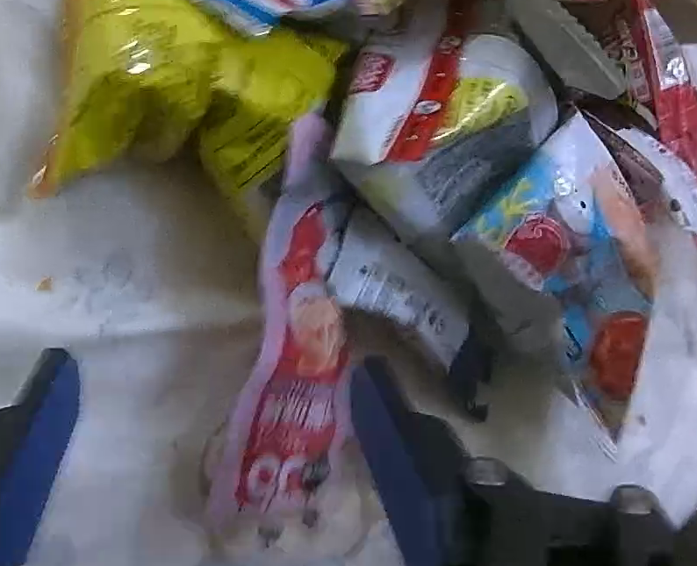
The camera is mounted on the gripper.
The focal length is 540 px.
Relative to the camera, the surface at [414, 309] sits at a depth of 158 mm.
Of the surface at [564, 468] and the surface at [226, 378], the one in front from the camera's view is the surface at [226, 378].
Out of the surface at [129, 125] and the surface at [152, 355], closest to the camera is the surface at [129, 125].
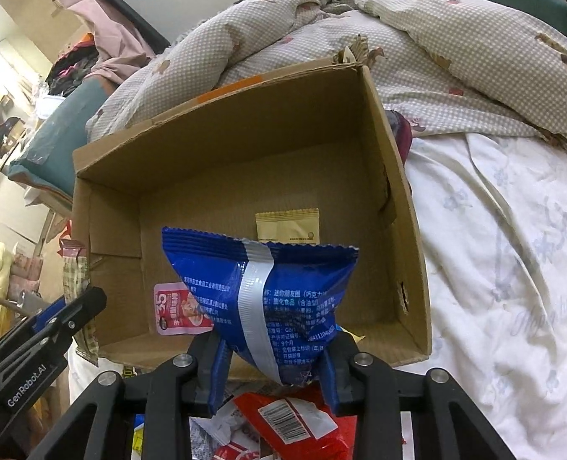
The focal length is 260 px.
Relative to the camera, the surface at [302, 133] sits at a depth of 221 mm.
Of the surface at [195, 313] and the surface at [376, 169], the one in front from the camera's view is the surface at [376, 169].
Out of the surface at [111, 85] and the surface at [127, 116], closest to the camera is the surface at [127, 116].
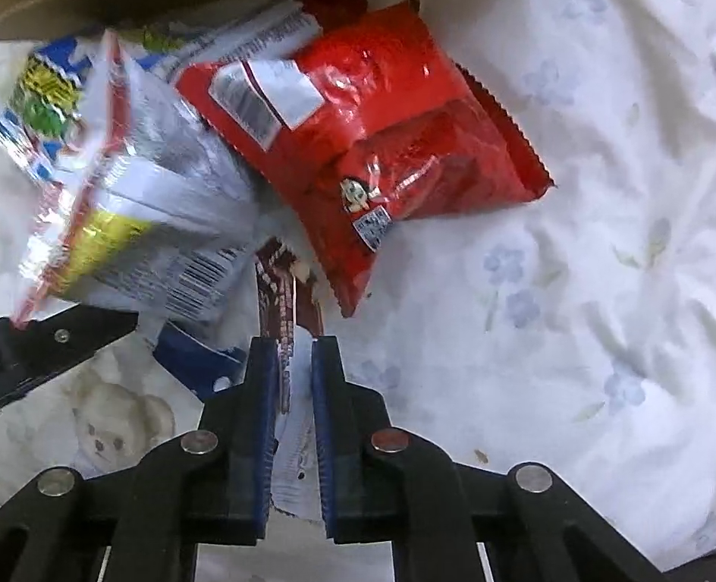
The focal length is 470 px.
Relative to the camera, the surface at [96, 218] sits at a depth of 116 mm.
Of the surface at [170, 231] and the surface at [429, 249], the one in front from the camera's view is the surface at [170, 231].
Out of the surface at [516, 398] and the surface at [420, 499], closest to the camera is the surface at [420, 499].
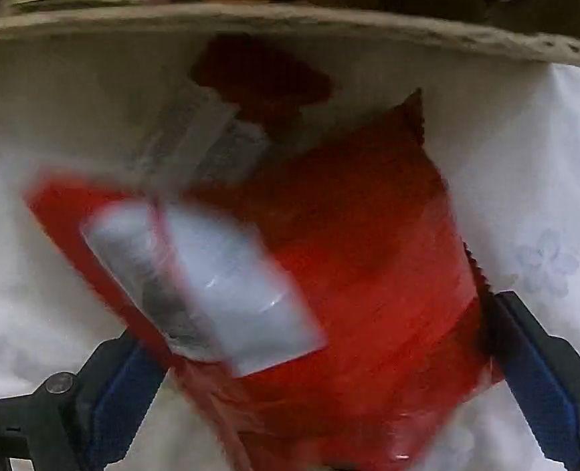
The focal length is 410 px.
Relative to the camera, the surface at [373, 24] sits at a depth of 39 mm.
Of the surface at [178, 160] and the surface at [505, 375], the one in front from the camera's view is the surface at [505, 375].
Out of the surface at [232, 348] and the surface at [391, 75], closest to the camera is the surface at [232, 348].
